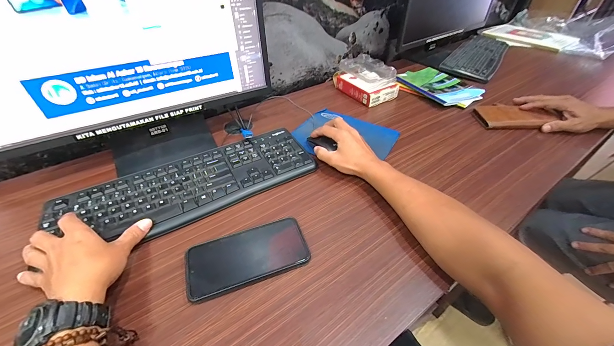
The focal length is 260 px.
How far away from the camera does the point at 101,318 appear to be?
25.8cm

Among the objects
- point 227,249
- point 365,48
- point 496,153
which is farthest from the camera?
point 365,48

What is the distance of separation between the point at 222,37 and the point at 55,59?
0.253 metres

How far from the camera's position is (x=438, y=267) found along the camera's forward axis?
34.8 cm

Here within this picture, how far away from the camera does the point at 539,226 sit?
26.77 inches

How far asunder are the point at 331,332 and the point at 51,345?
0.855 feet

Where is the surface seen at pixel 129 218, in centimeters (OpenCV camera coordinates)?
(-27.2, 7.0, 39.8)

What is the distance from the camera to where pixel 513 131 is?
23.84 inches

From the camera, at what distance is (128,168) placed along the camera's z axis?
502 mm

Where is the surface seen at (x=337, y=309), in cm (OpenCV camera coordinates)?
(3.8, 16.6, 31.6)

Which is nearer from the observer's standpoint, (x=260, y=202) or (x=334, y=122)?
(x=260, y=202)

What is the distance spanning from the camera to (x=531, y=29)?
1233mm

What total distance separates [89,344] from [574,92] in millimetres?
1881

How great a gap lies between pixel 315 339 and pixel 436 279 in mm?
177

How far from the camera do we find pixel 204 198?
1.402 feet

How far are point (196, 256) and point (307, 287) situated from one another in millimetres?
156

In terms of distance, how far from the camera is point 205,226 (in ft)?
1.334

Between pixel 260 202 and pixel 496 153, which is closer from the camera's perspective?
pixel 260 202

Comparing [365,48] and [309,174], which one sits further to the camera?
[365,48]

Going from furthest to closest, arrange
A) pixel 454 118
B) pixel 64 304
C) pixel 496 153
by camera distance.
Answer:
pixel 454 118
pixel 496 153
pixel 64 304

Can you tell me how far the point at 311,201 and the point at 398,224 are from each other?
0.143 metres

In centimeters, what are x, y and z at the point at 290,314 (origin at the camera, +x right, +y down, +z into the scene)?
(-2.0, 17.0, 31.2)

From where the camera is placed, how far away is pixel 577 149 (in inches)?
24.56
